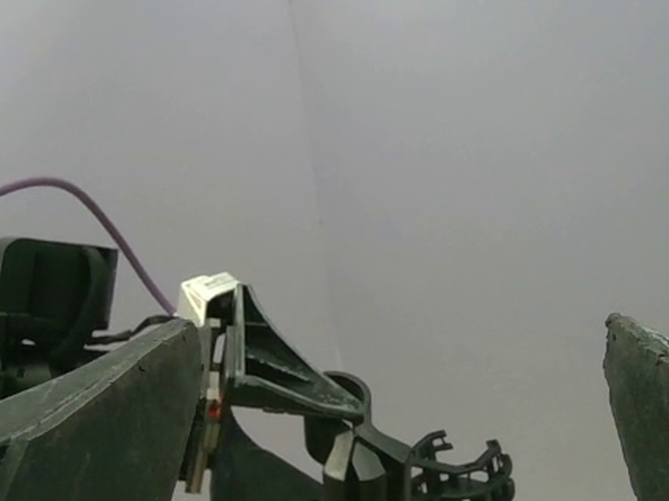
From the viewpoint of this photo, point column 627, row 224 is 61.4cm away.
In this image, the depth of point column 426, row 91 is roughly 76.8cm.
Point column 481, row 90 sits 71.0cm from the camera.
The estimated depth of point column 553, row 407 from the camera is 71.8cm.
The distance between the lens and point column 414, row 96 is 78.2cm.
Point column 414, row 96 lies at a distance from point column 426, row 91 of about 2.0cm.
Point column 632, row 224 appears at a camera distance of 61.2cm.
The range from the camera to point column 105, row 382 is 11.1cm.
